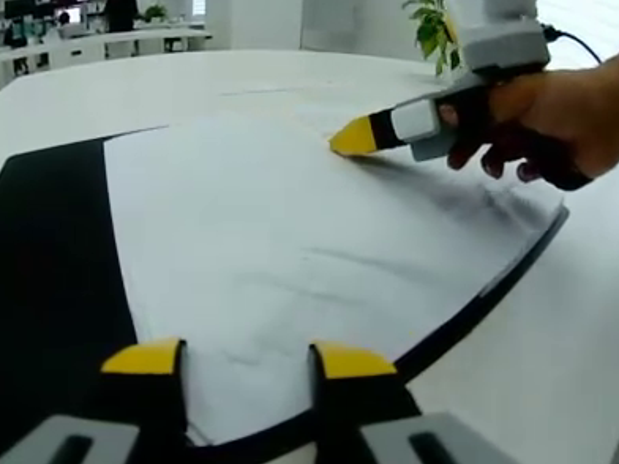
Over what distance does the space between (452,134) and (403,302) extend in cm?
12.0

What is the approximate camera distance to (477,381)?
0.411 ft

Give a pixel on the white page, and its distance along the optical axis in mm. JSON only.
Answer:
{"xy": [262, 232], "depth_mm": 185}

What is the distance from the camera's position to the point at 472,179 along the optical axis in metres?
0.273

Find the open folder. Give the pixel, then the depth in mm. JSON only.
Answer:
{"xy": [40, 288], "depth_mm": 125}

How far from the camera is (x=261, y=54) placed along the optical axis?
2.979 feet

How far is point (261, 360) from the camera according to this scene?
12.2 centimetres

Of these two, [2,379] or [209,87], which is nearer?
[2,379]

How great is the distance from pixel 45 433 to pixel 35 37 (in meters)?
5.810

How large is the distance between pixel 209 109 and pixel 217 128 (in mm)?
91

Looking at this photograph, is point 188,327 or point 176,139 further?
point 176,139

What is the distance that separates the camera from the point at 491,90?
6.77 inches

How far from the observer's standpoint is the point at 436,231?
0.201 metres

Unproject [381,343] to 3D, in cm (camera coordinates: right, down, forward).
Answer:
(3.2, 4.7, 13.4)

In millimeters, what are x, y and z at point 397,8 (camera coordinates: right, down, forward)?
(909, -1987, 2484)

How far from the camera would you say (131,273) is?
0.480 feet

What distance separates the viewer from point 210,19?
2501 millimetres

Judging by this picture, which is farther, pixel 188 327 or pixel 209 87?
pixel 209 87

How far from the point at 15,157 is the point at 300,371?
0.327 m
